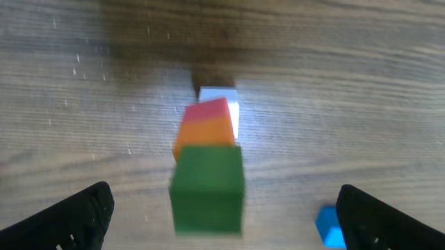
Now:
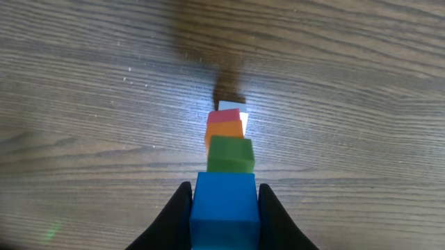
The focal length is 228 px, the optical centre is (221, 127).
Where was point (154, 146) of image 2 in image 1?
[129, 152]
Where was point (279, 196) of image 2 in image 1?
[289, 196]
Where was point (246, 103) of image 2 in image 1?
[237, 89]
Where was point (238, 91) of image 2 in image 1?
[225, 73]
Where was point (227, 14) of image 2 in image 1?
out of view
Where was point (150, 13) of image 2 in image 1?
out of view
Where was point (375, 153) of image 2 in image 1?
[407, 135]
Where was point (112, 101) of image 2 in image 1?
[65, 103]
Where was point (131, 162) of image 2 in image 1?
[105, 174]
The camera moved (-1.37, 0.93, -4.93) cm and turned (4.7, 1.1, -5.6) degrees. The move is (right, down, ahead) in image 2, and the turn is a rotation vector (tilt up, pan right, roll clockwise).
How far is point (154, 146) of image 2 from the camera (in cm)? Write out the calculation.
In image 1: (129, 152)
Lens distortion: small
Without the rotation = (129, 152) rotated by (-4.7, -1.1, 5.6) degrees = (120, 162)
Shift in x = 120 - 154 = -34 px
Pixels from centre = 120 - 221 = -101 px
Depth = (focal length * move right - pixels from centre * move ahead) / shift = (228 * (-1.37) - (-101) * (-4.93)) / (-34) = (-312.36 - 497.93) / (-34) = -810.29 / (-34) = 23.8 cm
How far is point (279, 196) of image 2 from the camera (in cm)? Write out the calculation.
In image 1: (289, 196)
Lens distortion: small
Without the rotation = (289, 196) rotated by (-4.7, -1.1, 5.6) degrees = (278, 223)
Shift in y = 223 - 196 = 27 px
Pixels from centre = 223 - 127 = 96 px
Depth = (focal length * move down - pixels from centre * move ahead) / shift = (228 * 0.93 - 96 * (-4.93)) / 27 = (212.04 - (-473.28)) / 27 = 685.32 / 27 = 25.4 cm
